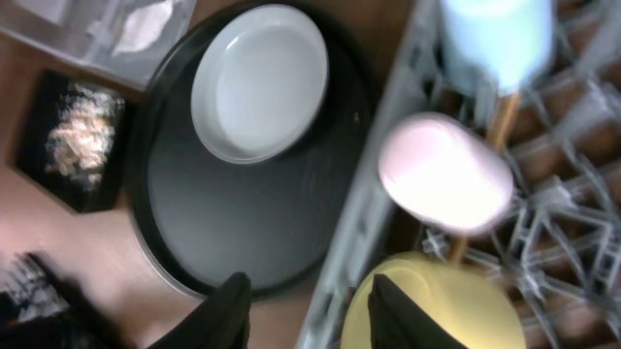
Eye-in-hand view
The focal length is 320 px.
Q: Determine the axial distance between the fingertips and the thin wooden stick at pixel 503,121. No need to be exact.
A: 17 centimetres
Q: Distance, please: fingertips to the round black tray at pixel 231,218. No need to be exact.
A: 29 centimetres
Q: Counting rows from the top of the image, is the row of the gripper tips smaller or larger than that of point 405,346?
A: Smaller
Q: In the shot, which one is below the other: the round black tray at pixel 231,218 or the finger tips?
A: The finger tips
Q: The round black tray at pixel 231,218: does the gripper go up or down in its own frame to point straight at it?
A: Down
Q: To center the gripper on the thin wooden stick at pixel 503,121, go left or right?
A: Right
